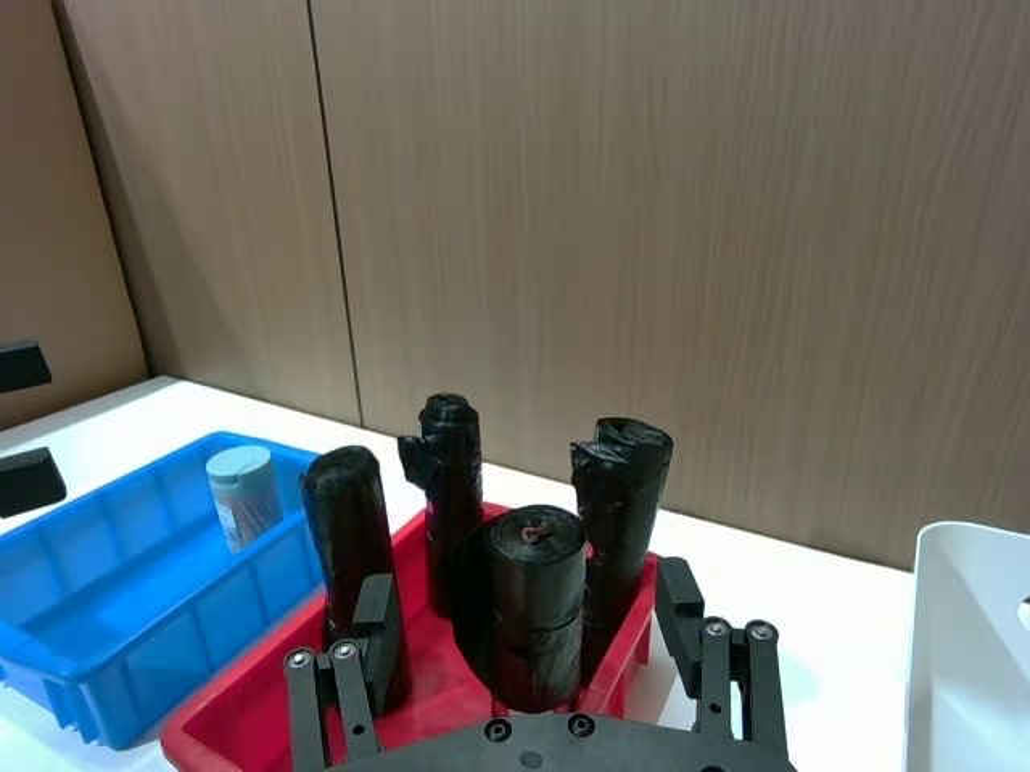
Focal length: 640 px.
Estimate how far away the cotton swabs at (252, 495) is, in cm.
48.0
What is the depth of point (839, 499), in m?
0.51
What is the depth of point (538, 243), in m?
0.56
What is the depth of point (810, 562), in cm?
51.4
